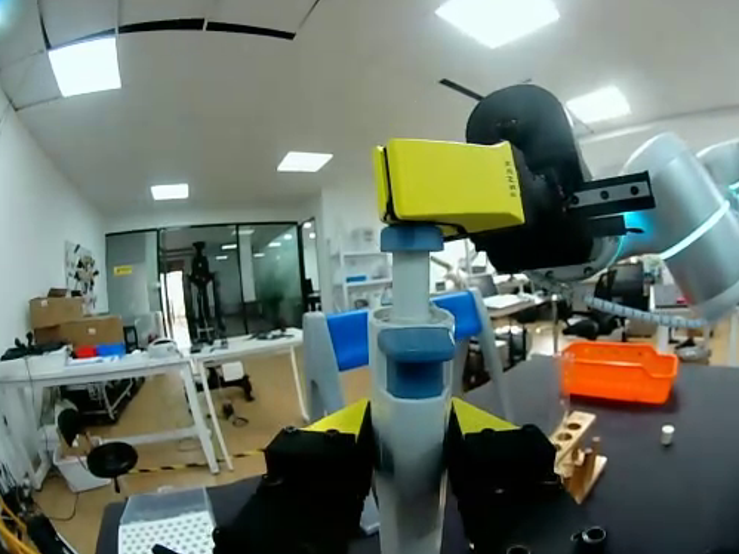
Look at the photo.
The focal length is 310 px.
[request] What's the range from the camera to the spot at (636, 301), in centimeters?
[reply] The spot at (636, 301) is at a depth of 228.4 centimeters.
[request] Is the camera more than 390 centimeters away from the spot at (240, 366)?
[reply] no
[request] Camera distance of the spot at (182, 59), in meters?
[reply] Along the camera's viewing axis, the spot at (182, 59) is 1.488 meters out.
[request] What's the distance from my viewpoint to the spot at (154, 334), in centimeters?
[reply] The camera sees the spot at (154, 334) at a depth of 464.1 centimeters.
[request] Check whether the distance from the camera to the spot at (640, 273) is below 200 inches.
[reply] yes
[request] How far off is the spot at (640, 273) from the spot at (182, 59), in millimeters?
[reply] distance from the spot at (182, 59) to the spot at (640, 273) is roughly 4415 millimeters
